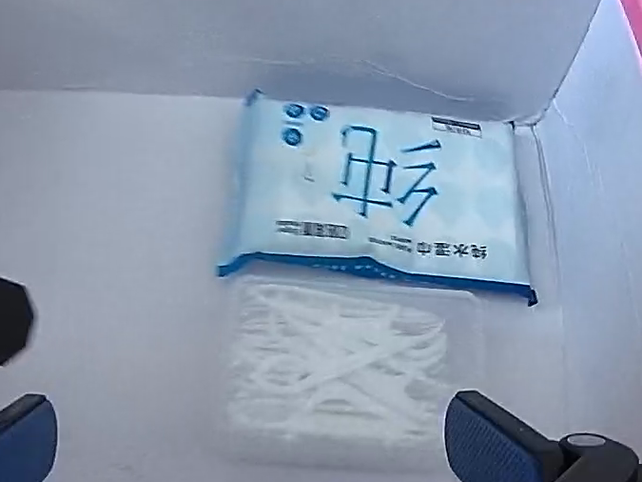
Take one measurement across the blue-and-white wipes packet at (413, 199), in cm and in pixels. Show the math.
Actual size ≈ 11.6 cm
Edge pixels: (234, 183), (523, 209)
Size in pixels = √((523 - 234)² + (209 - 183)²) = 290 px
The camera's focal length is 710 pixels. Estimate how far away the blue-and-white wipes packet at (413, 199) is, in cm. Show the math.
Distance from the camera = focal length · actual size / size in pixels = 710 · 11.6 / 290 = 28.4 cm
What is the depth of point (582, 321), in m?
0.242
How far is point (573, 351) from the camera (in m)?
0.247
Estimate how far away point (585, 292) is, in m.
0.243
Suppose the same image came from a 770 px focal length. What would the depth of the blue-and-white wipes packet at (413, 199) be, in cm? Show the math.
Distance from the camera = focal length · actual size / size in pixels = 770 · 11.6 / 290 = 30.8 cm
